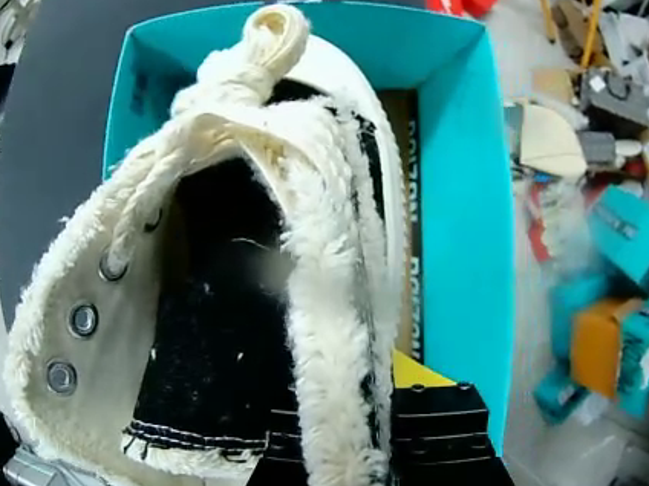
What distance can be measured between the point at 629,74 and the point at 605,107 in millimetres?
742

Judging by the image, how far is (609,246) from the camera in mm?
880

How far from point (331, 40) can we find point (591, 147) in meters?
1.374

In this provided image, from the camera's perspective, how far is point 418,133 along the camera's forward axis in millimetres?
325

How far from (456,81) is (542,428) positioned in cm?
174.1

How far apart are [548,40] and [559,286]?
132.5 centimetres

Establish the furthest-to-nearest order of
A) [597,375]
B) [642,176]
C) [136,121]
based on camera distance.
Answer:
[642,176]
[597,375]
[136,121]

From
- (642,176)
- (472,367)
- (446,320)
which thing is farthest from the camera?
(642,176)

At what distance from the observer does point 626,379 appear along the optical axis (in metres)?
0.662

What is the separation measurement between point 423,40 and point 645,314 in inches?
45.95

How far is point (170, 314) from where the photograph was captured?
10.6cm

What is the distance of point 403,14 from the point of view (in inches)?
7.78

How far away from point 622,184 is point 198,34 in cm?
165.9

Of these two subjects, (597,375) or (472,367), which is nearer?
(472,367)

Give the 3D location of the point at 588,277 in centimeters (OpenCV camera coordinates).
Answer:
(110.0, 15.4, 103.2)

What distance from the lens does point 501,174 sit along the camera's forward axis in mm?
209

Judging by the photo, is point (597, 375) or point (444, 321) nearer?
point (444, 321)

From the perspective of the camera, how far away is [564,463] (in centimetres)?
118.7

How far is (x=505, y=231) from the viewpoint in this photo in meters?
0.208

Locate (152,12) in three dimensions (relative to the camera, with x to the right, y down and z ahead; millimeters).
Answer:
(-256, -307, 316)

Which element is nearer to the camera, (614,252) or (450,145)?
(450,145)

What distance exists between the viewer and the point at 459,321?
26.7cm

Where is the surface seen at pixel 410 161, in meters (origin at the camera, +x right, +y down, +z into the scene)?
(0.092, -0.090, 0.337)
